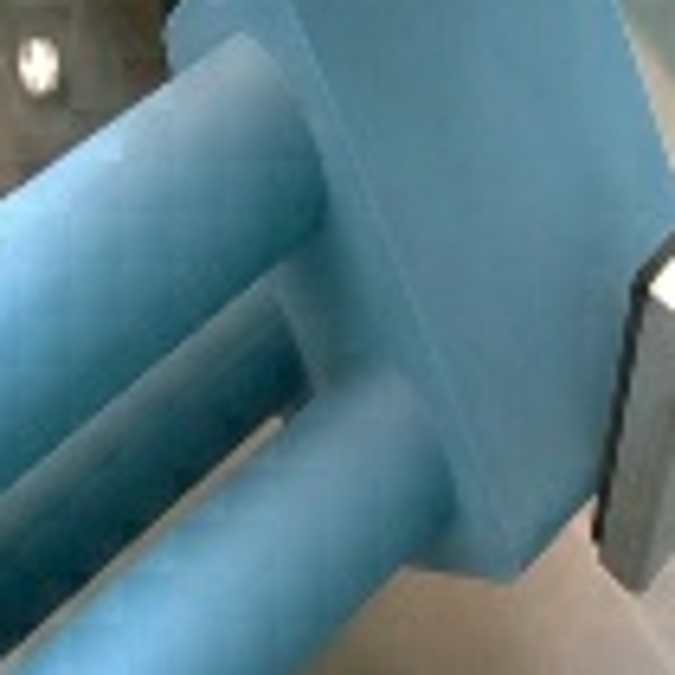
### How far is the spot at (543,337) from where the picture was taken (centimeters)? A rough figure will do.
14 centimeters.

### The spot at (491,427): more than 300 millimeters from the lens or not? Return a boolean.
False

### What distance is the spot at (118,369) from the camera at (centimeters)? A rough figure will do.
12 centimeters.

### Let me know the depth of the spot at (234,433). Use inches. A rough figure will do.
6 inches.

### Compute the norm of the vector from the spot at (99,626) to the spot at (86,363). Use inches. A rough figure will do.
1 inch.

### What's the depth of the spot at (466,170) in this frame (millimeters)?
134 millimeters.

